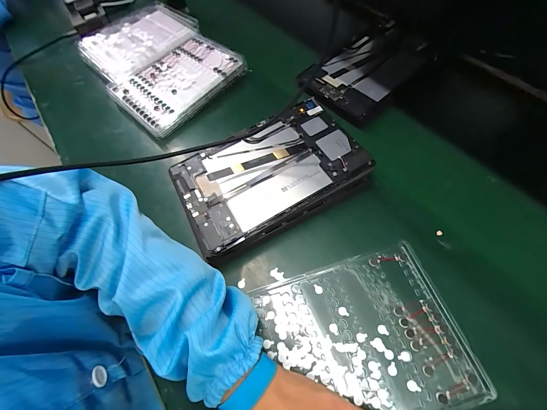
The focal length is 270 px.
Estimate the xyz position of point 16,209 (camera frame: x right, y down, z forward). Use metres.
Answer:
(-0.194, 0.003, 0.203)

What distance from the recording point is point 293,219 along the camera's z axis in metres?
0.34

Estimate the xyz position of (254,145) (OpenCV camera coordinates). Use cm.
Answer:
(-2.7, -8.5, 38.2)

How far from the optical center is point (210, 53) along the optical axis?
520 millimetres

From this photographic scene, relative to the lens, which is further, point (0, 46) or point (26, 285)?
point (0, 46)

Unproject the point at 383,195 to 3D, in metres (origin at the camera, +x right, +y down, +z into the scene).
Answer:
(0.151, -0.013, 0.369)

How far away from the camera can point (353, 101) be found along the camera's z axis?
44.3 centimetres

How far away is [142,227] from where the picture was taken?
265 mm

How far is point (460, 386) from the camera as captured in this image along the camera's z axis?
26.3 centimetres

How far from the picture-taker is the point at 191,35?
565mm

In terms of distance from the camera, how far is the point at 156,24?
583mm

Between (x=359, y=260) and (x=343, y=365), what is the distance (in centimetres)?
11.6

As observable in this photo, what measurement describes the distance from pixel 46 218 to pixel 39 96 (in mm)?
495

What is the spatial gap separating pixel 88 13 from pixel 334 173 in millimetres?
746

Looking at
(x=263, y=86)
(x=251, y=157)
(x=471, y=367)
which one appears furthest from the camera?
(x=263, y=86)

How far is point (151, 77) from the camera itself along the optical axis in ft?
1.67

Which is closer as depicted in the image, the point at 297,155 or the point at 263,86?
the point at 297,155

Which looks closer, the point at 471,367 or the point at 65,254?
the point at 65,254

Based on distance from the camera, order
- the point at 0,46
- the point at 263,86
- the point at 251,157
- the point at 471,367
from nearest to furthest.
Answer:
the point at 471,367 → the point at 251,157 → the point at 263,86 → the point at 0,46

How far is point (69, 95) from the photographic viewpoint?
56.0 cm

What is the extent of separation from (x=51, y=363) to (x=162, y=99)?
0.41 m

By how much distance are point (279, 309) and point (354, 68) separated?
425mm

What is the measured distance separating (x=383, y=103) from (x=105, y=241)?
1.406ft
